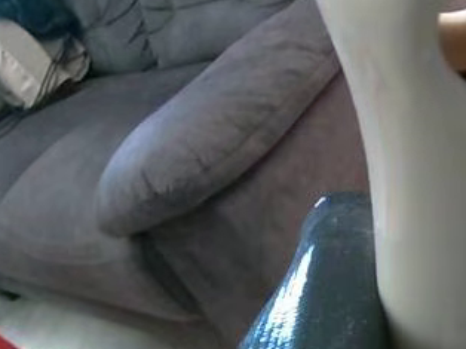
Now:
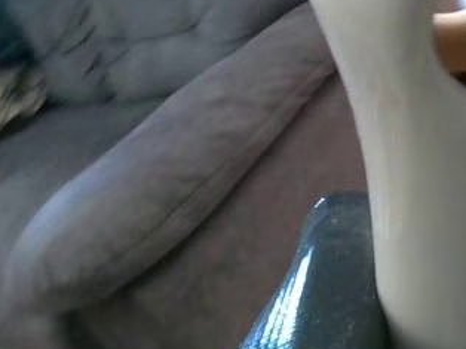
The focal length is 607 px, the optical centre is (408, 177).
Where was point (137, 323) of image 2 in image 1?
[212, 240]
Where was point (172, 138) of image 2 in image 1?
[238, 80]
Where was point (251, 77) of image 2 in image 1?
[304, 28]
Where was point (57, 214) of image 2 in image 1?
[141, 143]
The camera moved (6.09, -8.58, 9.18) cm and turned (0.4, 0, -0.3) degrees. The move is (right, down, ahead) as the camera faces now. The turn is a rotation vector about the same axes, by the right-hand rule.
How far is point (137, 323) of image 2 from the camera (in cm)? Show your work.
Same point in image 1: (212, 240)
Lens distortion: small
Corrected for the turn = (212, 240) rotated by (-0.4, 0, 0.3) degrees = (212, 243)
Parallax in y = 243 - 323 = -80 px
Pixels from centre = 243 - 177 = 66 px
Depth = (focal length * move down - pixels from centre * move ahead) / parallax = (607 * (-8.58) - 66 * 9.18) / (-80) = (-5208.06 - 605.88) / (-80) = -5813.94 / (-80) = 72.7 cm
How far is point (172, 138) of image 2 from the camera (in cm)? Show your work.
Same point in image 1: (238, 80)
Lens distortion: small
Corrected for the turn = (238, 80) rotated by (-0.4, 0, 0.3) degrees = (239, 83)
Parallax in x = 239 - 172 = 67 px
Pixels from centre = 239 - 408 = -169 px
Depth = (focal length * move right - pixels from centre * move ahead) / parallax = (607 * 6.09 - (-169) * 9.18) / 67 = (3696.63 - (-1551.42)) / 67 = 5248.05 / 67 = 78.3 cm
